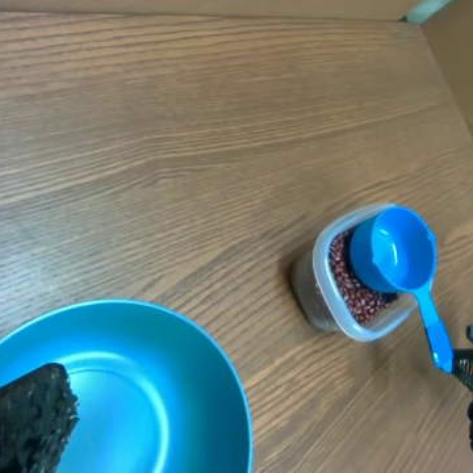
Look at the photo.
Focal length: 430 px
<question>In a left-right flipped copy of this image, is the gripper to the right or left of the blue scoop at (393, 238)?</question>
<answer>right</answer>
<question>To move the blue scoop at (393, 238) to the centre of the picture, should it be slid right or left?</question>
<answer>left</answer>
